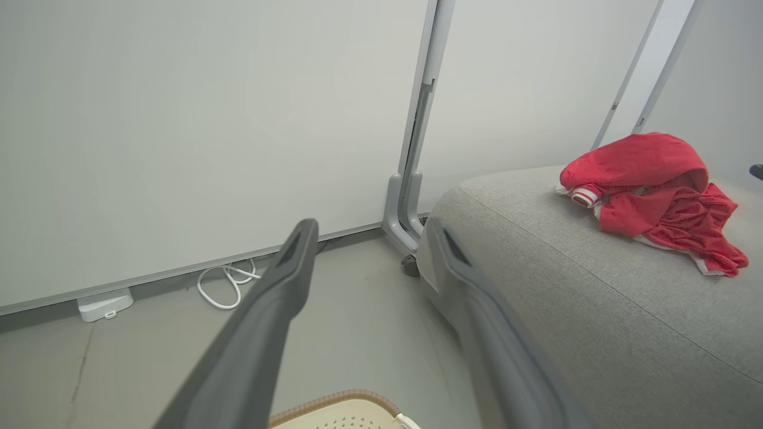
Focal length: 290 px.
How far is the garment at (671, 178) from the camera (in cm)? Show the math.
Actual span ≈ 14.3 cm
Edges: (644, 242), (686, 143)
Span in the image = sqrt((686 - 644)^2 + (242 - 143)^2) = 108 px
Depth = focal length * actual span / span in the image = 290 * 14.3 / 108 = 38.4 cm
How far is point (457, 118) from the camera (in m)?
0.850
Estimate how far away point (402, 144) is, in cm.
79.7
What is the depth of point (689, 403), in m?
0.279
